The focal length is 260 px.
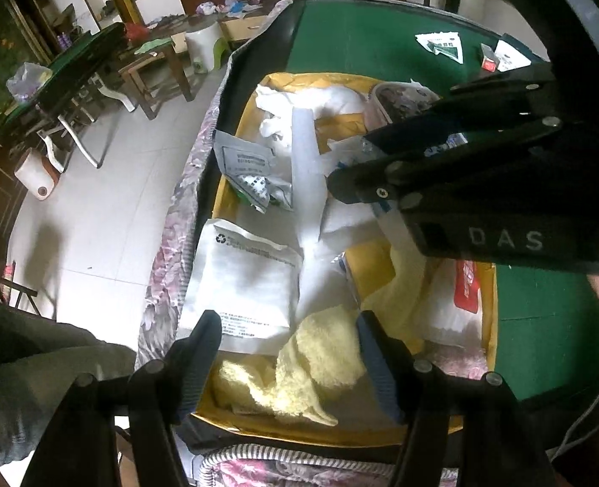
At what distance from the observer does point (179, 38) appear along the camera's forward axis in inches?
55.64

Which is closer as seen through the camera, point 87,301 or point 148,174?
point 87,301

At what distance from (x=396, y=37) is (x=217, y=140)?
16.69 inches

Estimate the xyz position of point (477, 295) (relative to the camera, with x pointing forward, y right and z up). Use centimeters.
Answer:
(13.6, 11.5, -3.3)

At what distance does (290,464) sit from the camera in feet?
0.400

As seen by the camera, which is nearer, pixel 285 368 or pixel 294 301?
pixel 285 368

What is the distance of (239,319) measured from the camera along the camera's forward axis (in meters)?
0.145

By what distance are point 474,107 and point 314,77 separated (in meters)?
0.172

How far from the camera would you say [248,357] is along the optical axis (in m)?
0.143

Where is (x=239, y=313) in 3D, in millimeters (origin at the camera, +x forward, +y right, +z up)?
(145, -35, -40)

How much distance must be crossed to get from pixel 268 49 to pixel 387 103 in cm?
26.0

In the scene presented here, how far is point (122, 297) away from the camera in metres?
0.964

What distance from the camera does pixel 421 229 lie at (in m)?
0.062

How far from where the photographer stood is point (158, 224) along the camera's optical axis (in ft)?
3.588

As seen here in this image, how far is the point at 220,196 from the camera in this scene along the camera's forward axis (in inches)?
6.30

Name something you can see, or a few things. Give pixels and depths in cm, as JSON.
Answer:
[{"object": "yellow tray", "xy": [334, 429], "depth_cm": 11.8}, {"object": "yellow towel", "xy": [312, 367], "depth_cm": 12.1}]

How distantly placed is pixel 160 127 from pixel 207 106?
33.4 cm

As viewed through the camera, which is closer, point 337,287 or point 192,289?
point 192,289
